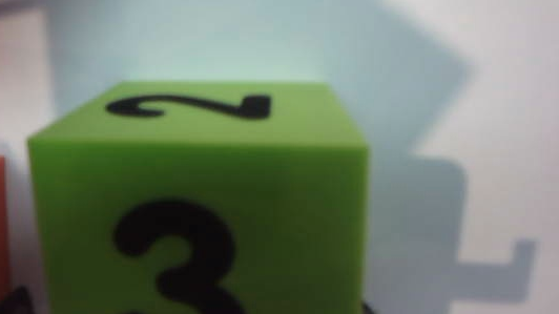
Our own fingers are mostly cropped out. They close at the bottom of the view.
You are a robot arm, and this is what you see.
Input: what's the side-to-side gap from the fingers to the lime green block at (200, 205)
Report lengths in inches.
Output: Right by 0.2 inches
Input: Gripper frame: the lime green block at (200, 205)'s up/down offset from the tool axis in inches?
Output: Up by 1.4 inches
